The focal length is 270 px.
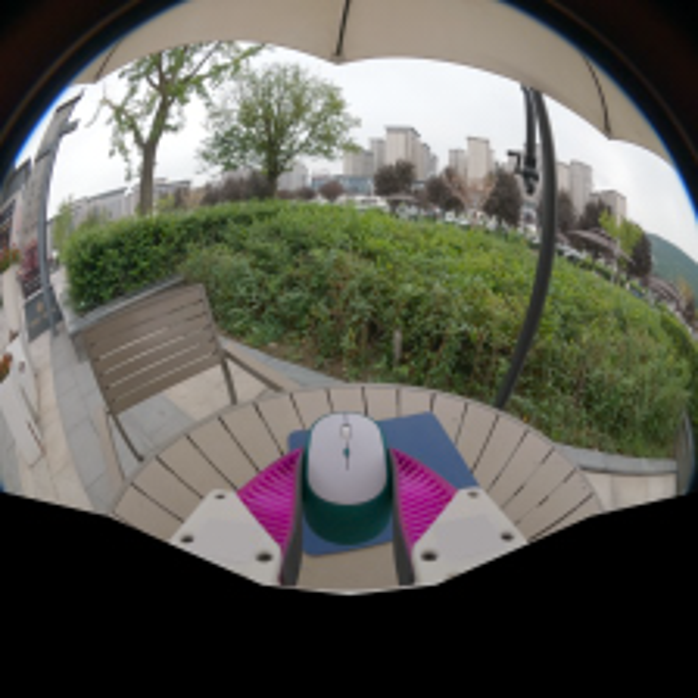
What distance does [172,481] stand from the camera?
30.0 centimetres

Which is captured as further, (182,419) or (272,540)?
(182,419)

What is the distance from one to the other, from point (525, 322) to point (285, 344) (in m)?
1.735

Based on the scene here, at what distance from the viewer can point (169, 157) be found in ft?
8.876

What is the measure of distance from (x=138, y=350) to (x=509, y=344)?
1.644 meters

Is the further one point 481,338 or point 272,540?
point 481,338

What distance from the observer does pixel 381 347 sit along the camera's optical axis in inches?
68.67

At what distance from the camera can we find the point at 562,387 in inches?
49.85

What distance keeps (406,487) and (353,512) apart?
1.15 inches

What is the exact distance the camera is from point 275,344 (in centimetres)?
211.1

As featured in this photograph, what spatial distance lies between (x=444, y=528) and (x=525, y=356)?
0.841 meters

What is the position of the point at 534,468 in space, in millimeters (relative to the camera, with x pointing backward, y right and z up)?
(-340, 308, -202)

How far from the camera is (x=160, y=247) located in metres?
2.390

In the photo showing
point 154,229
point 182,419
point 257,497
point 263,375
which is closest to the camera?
point 257,497

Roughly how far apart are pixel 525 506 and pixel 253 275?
2.208 metres

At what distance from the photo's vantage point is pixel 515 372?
770mm

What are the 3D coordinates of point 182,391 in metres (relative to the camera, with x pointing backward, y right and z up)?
(-1.548, -1.108, -0.286)

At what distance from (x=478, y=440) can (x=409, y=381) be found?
1.234 m

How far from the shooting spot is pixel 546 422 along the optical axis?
128.4cm

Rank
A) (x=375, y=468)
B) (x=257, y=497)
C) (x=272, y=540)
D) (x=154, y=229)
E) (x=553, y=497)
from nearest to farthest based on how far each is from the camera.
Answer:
(x=272, y=540) < (x=257, y=497) < (x=375, y=468) < (x=553, y=497) < (x=154, y=229)

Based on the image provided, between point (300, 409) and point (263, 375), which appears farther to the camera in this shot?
point (263, 375)

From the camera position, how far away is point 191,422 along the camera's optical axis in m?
1.318

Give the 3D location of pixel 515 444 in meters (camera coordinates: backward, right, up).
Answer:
(-0.395, 0.294, -0.170)
